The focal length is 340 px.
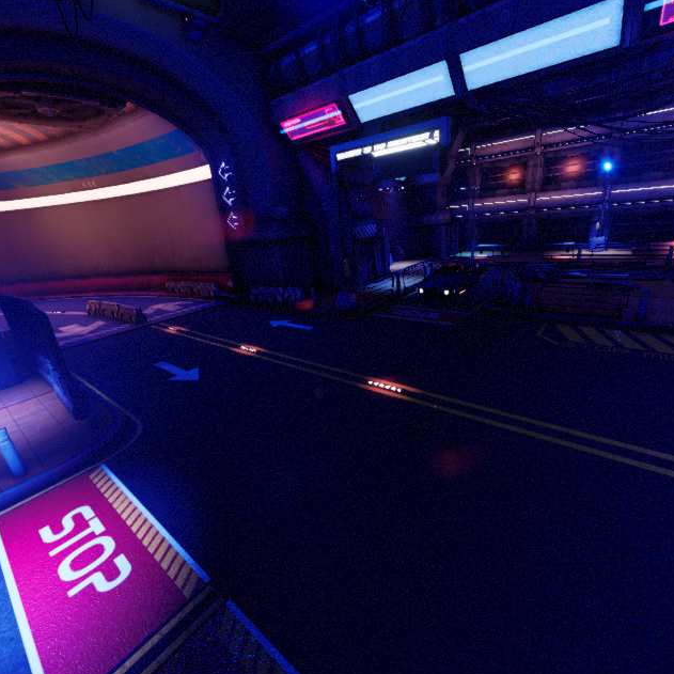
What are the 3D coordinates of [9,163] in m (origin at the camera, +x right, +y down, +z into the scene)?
(-25.45, -13.42, 26.72)

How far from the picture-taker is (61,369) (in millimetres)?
9156

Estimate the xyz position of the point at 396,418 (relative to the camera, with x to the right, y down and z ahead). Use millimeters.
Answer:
(1409, 1915, 8031)

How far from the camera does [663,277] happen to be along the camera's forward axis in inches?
645

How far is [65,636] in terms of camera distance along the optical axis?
167 inches

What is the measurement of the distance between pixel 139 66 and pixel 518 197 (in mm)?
27909

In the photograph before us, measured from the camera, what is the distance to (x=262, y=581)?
4.66 metres

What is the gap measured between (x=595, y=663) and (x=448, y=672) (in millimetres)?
1517

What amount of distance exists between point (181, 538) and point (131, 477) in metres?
2.27

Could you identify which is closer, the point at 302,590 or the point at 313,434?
the point at 302,590

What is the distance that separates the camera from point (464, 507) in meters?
5.47

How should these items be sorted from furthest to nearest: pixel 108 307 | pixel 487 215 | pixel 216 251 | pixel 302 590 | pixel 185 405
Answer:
1. pixel 487 215
2. pixel 216 251
3. pixel 108 307
4. pixel 185 405
5. pixel 302 590

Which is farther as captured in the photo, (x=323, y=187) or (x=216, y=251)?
(x=216, y=251)

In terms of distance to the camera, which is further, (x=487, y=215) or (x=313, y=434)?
(x=487, y=215)

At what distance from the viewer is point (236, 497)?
6162 mm

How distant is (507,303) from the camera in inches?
595

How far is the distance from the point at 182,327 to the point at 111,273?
63.1ft

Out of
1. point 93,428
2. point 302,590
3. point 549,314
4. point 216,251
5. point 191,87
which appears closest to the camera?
point 302,590

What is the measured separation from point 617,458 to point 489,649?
4.38 meters

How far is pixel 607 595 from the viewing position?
4.09m

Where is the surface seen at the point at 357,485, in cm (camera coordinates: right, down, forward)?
(37, 268, 615)

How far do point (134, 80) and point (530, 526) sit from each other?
2158 centimetres

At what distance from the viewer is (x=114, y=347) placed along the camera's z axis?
50.2 feet
